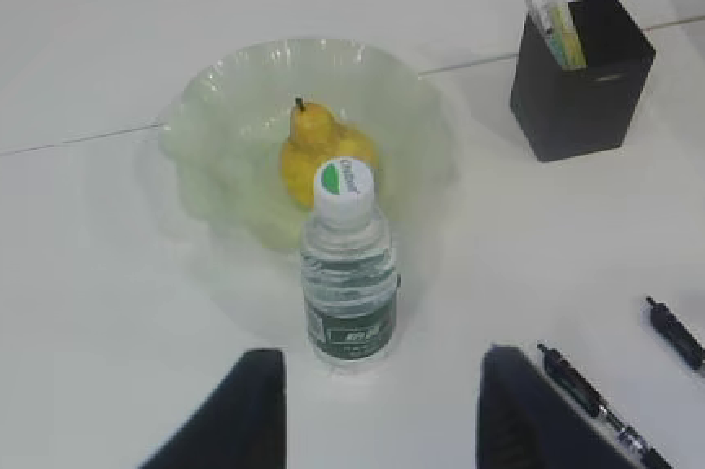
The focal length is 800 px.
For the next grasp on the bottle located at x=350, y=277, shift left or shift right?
Left, I think.
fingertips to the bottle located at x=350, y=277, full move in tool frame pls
Shift 13 millimetres to the left, 130 millimetres down and 298 millimetres forward.
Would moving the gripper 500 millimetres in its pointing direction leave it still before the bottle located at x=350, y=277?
no
